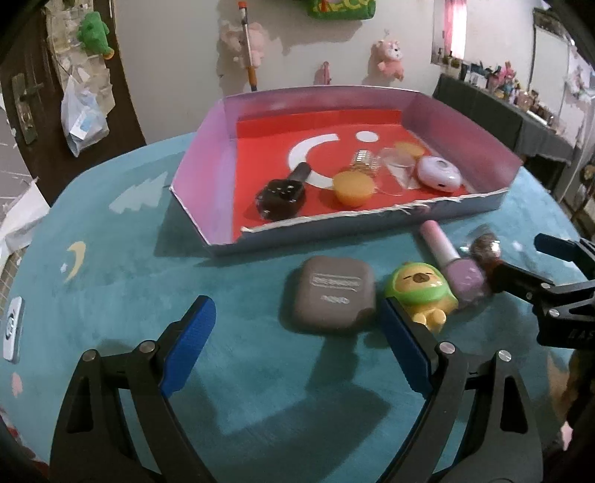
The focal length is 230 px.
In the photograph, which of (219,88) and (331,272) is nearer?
(331,272)

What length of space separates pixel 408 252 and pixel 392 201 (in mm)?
59

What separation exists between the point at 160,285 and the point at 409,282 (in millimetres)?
173

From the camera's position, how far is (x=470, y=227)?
17.5 centimetres

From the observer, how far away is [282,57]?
881 millimetres

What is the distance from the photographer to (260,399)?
103mm

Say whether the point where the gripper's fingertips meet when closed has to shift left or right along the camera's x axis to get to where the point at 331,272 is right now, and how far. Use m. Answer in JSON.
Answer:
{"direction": "right", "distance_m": 0.022}

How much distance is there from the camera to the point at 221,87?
37.57 inches

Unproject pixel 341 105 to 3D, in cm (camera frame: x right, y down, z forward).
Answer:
(6.7, -19.1, 29.1)

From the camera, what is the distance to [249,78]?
0.843 metres

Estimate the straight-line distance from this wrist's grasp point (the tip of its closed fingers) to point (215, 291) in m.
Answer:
0.059

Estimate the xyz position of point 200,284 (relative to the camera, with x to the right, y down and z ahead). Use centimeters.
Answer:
(-6.9, 3.4, 15.5)

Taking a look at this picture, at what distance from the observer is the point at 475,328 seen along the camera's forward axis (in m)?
0.115

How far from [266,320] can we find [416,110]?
0.378 metres

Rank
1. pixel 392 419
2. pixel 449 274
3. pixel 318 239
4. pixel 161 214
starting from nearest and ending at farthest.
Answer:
pixel 392 419
pixel 449 274
pixel 318 239
pixel 161 214

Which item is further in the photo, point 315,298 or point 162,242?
point 162,242

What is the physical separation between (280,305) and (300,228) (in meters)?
0.051

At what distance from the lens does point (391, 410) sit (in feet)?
0.302

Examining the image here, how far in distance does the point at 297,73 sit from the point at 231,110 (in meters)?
0.960

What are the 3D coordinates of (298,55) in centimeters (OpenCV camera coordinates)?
(1.5, -90.7, 88.3)

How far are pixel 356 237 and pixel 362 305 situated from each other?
6.6cm

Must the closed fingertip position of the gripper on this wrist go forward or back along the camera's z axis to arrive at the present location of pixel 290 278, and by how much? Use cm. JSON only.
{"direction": "forward", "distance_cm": 2.5}

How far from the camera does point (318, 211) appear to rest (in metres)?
0.192

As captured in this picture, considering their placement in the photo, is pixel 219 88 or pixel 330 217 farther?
pixel 219 88

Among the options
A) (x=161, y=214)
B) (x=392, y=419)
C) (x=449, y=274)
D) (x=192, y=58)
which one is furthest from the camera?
(x=192, y=58)

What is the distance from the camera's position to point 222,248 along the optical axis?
15.0 centimetres

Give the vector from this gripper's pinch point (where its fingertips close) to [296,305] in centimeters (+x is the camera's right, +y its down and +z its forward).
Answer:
(0.1, 0.4, -0.6)
